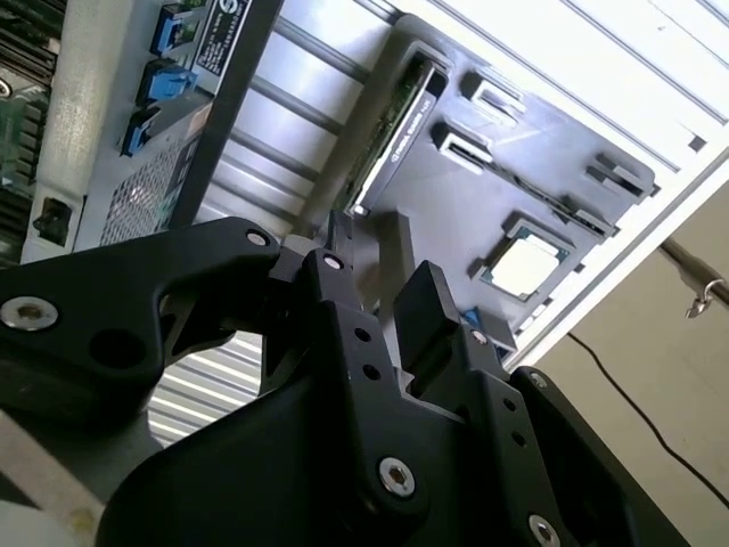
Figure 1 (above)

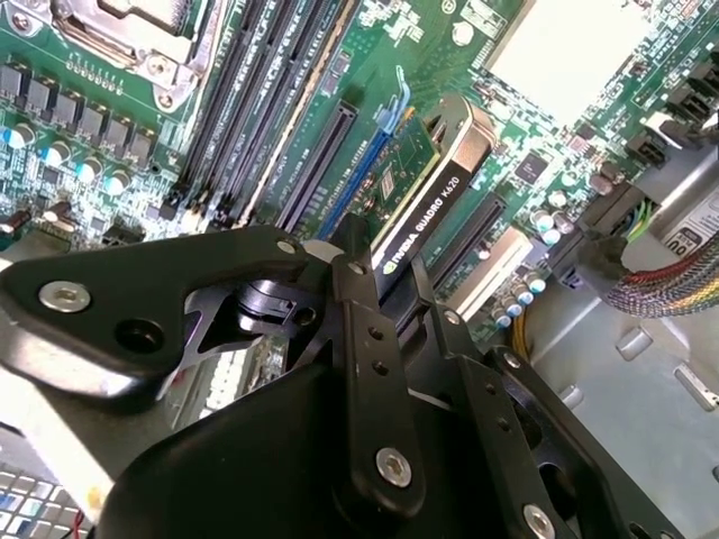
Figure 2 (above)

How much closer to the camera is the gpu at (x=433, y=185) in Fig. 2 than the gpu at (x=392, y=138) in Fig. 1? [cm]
11.0
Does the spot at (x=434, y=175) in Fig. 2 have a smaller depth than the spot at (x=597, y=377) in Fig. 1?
yes
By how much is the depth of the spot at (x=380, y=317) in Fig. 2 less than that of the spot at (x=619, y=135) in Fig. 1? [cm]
21.6
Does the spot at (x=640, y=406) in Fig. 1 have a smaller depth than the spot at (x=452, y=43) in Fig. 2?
no
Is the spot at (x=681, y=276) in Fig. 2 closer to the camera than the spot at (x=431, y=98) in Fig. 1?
yes
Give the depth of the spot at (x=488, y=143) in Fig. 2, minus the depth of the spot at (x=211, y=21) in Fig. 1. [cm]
-13.8
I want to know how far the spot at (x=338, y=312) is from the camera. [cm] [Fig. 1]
8.9
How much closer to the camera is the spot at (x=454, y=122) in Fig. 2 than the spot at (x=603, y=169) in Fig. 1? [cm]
18.1
